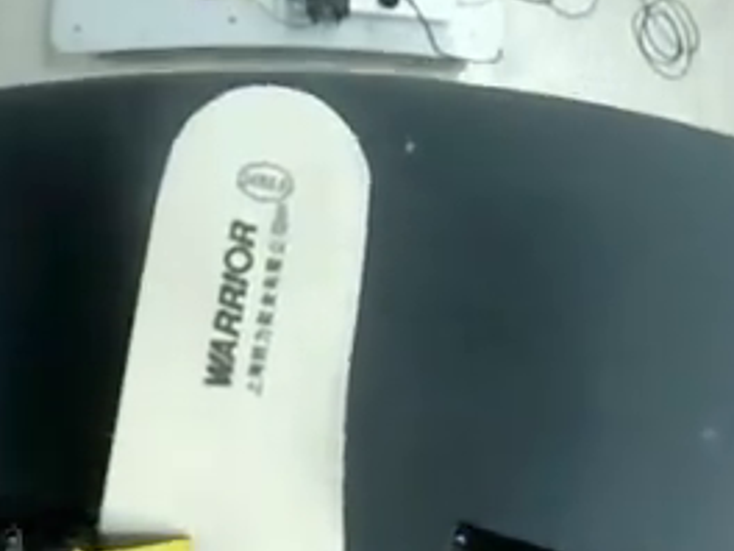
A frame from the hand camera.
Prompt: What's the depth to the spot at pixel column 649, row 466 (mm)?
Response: 376 mm.

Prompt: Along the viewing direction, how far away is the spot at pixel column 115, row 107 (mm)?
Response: 303 mm.

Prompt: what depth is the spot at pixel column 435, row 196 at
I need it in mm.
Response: 333 mm.

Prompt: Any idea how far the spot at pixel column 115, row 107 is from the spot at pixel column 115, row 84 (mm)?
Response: 14 mm.

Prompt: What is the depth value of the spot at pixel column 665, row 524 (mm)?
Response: 386 mm.

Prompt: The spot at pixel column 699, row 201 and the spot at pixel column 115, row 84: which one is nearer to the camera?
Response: The spot at pixel column 115, row 84.

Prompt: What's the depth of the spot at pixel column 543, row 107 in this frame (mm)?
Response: 337 mm.

